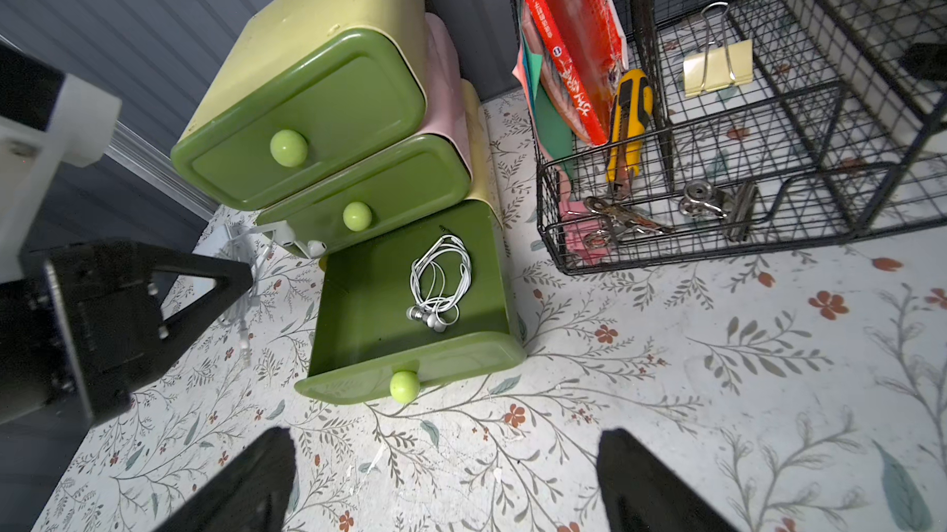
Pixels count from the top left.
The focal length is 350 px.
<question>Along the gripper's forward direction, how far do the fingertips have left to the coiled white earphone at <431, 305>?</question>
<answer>8.8 in ahead.</answer>
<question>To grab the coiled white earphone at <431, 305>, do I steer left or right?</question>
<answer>Left!</answer>
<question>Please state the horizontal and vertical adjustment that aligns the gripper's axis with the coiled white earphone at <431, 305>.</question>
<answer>You'd move 0.8 in to the left and 4.6 in down.</answer>
